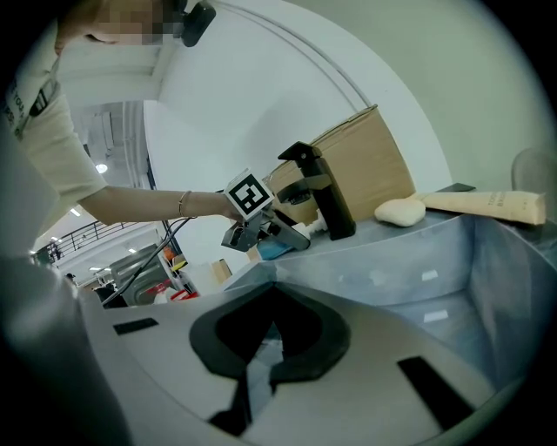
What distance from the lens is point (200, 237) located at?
96.3 centimetres

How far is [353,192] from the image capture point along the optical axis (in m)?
0.251

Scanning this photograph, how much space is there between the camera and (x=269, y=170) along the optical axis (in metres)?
0.397

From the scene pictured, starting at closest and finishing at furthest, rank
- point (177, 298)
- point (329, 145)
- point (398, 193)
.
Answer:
point (398, 193) → point (329, 145) → point (177, 298)

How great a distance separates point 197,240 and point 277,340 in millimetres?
1075

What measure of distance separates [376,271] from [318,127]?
0.327 metres

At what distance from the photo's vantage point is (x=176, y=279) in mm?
1052

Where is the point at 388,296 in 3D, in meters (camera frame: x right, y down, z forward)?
(0.181, 0.124, 0.160)

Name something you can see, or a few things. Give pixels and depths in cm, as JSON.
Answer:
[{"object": "bottle", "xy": [271, 249], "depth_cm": 28.1}]

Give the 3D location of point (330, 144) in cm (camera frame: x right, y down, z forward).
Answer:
(11.0, -16.1, 24.4)

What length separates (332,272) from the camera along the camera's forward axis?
209 millimetres

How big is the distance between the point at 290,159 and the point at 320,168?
54mm

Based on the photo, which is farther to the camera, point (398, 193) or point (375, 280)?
point (398, 193)

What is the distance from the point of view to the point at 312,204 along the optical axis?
0.318m

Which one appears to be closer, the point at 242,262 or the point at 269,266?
the point at 269,266

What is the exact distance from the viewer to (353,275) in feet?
0.616

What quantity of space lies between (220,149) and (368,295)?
2.197 feet

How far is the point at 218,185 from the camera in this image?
0.586 m
